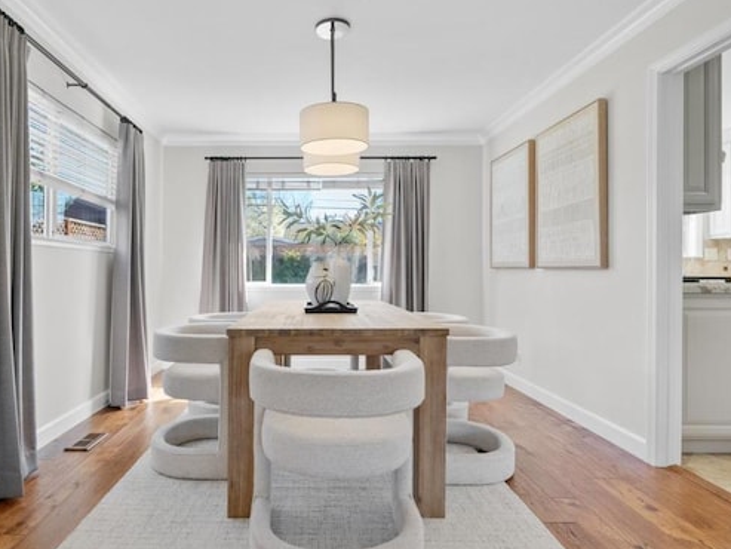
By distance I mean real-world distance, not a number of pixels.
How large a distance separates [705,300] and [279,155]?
154 inches

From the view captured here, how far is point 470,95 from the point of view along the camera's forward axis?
399cm

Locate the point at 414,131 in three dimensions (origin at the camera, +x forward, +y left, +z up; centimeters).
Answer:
(498, -48, 139)

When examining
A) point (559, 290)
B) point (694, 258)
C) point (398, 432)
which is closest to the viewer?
point (398, 432)

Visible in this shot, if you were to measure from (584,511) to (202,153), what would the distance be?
4562mm

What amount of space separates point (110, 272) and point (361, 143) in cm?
224

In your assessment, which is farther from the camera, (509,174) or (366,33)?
(509,174)

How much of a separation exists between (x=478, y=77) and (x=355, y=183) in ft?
6.45

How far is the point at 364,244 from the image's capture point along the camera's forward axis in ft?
17.3

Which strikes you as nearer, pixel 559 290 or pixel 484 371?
pixel 484 371

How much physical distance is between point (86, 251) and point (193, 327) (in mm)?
1194

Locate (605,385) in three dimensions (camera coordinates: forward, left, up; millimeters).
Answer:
(3025, -1442, -662)

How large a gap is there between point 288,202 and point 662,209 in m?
3.62

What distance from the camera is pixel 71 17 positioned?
2.78m

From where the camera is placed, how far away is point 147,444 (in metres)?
2.90

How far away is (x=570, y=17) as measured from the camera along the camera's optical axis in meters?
2.74

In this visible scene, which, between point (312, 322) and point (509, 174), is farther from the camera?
point (509, 174)

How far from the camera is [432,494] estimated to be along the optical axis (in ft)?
6.46

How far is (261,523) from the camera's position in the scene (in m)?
1.66

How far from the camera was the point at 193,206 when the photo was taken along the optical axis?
16.9 feet

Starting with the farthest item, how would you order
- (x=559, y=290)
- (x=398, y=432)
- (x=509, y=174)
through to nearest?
(x=509, y=174) > (x=559, y=290) > (x=398, y=432)

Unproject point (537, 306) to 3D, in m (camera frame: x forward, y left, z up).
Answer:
(3.97, -1.35, -0.25)

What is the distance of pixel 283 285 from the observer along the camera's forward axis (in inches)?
205
